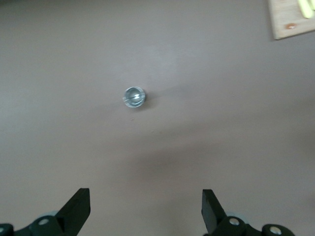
Question: the metal jigger seen at <134, 96> relative to the jaws, all three axes please
Answer in millimetres.
Answer: 60 mm left, 95 mm up and 379 mm forward.

